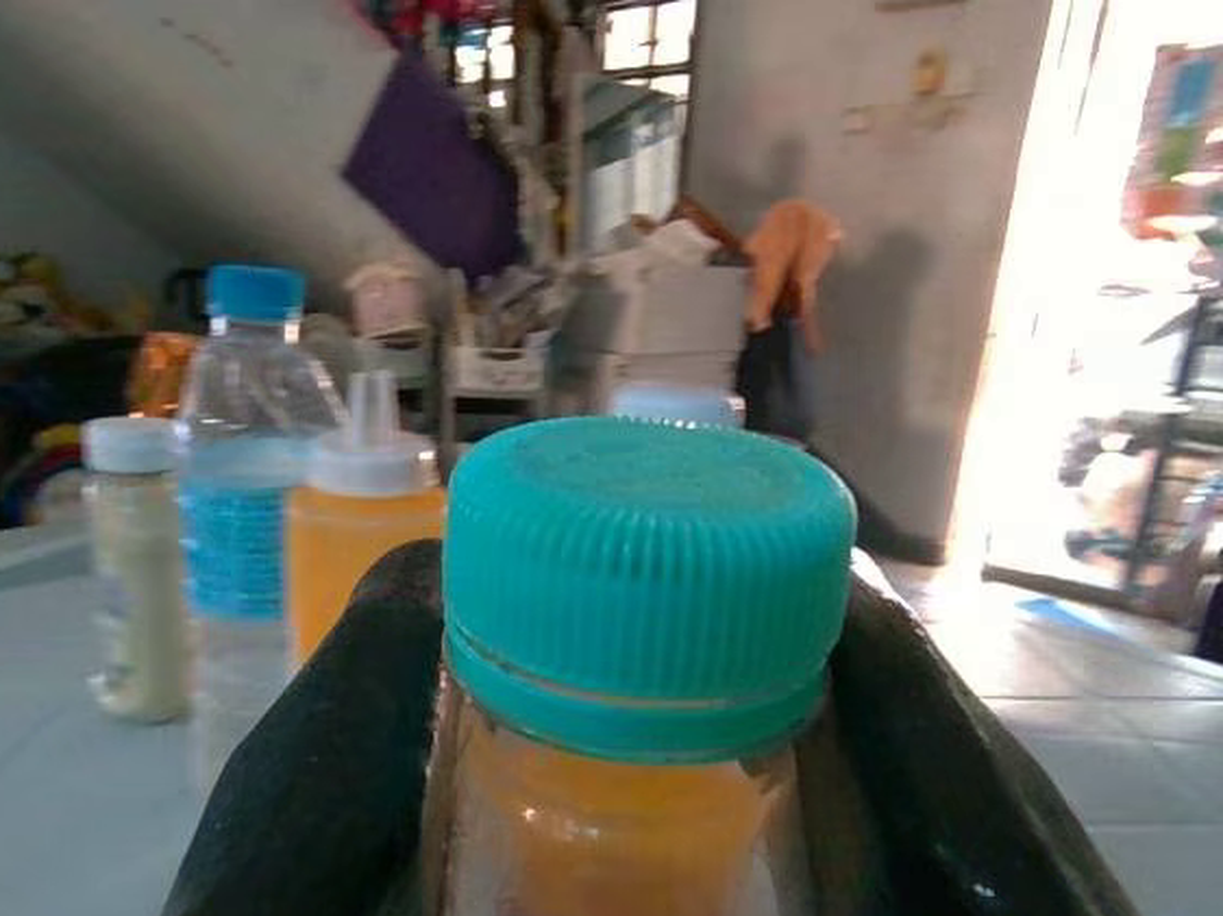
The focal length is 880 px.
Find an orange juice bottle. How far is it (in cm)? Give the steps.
Pixel: (368, 499)
Edge pixels: (292, 647), (408, 433)
Apparent size = sqrt((408 - 292)^2 + (647 - 433)^2) = 243 px
Actual size ≈ 7.4 cm
Distance = focal length * actual size / apparent size = 880 * 7.4 / 243 = 26.8 cm
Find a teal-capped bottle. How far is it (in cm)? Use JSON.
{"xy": [649, 575], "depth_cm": 5.7}
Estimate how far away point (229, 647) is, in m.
0.326
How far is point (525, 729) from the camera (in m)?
0.063
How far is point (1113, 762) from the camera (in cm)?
43.9
